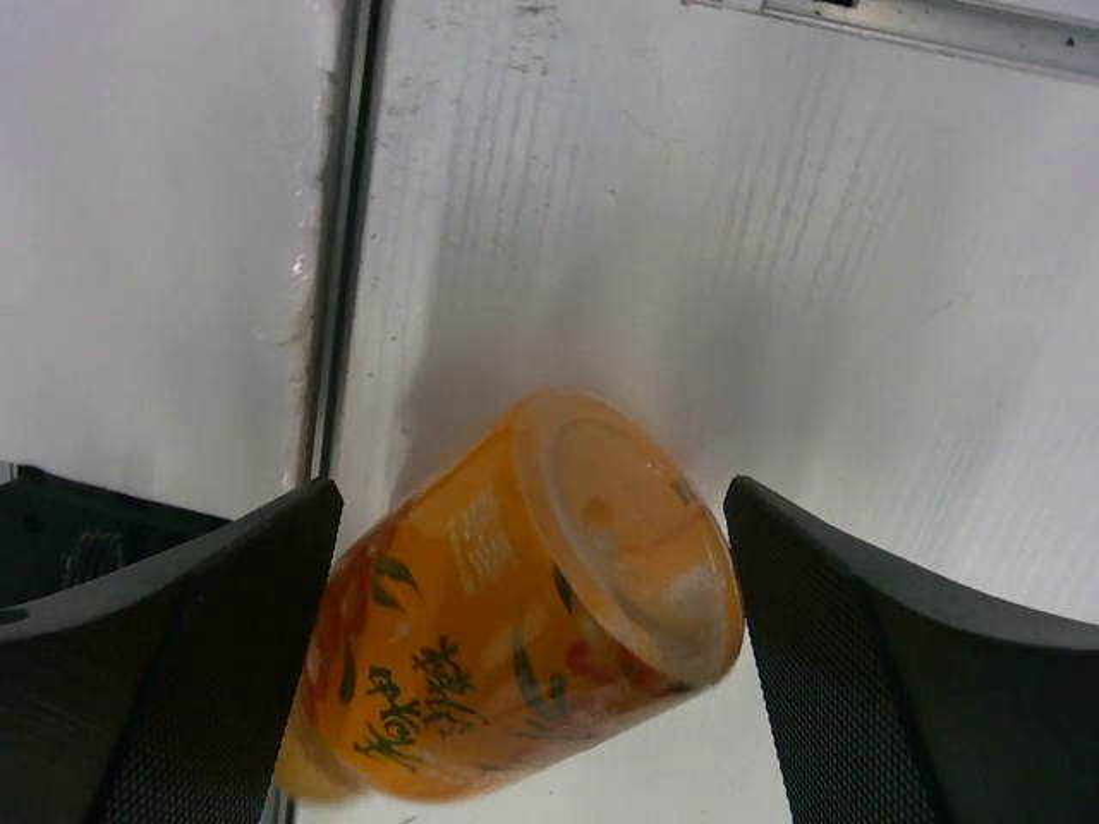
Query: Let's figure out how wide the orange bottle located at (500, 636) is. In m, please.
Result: 0.057m
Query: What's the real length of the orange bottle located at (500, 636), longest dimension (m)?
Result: 0.095m
